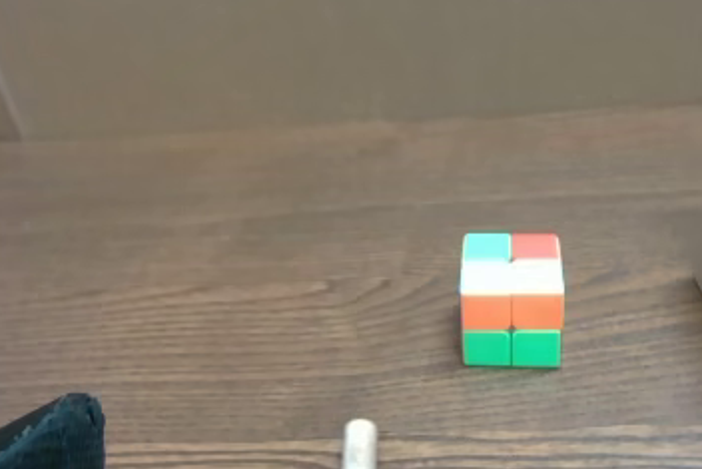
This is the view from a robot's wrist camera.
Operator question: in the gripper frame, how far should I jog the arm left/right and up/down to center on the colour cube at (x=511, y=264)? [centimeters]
Right by 4.3 cm, down by 9.8 cm.
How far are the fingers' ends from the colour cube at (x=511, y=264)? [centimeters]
23.0 cm.
